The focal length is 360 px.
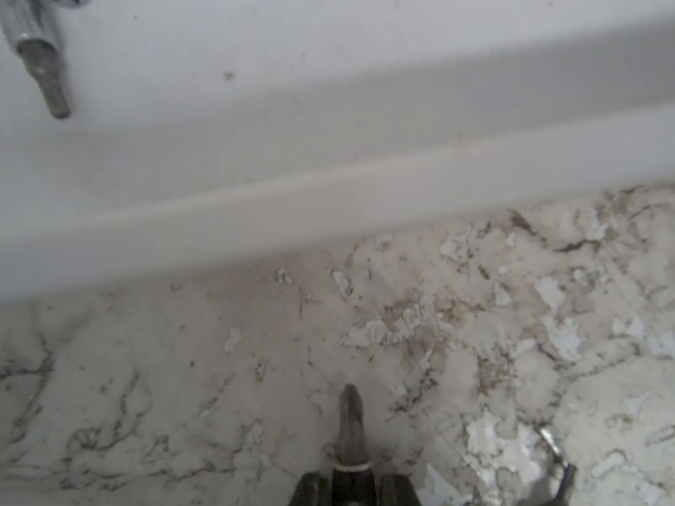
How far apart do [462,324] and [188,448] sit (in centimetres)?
8.0

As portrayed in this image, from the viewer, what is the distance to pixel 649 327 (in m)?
0.093

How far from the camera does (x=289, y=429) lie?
95mm

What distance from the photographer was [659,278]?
0.094 meters

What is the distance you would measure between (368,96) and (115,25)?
68 mm

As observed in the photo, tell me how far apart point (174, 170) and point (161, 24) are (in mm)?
35

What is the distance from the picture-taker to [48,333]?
0.099 m

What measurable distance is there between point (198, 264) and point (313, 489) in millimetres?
61

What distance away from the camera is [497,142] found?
0.096 metres

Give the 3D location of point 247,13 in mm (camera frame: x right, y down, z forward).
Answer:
(-23, -57, 100)

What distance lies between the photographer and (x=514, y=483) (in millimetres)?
91

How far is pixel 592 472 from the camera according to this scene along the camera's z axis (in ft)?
0.297

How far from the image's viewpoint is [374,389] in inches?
3.73

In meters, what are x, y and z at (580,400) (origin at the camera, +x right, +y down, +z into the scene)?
(0.065, 0.037, 0.092)

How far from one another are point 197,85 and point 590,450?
0.137 meters

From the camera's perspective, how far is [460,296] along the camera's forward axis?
0.314 feet

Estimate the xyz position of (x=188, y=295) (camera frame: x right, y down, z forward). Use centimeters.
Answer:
(-4.0, 1.1, 9.9)

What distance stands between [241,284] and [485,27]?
0.090m
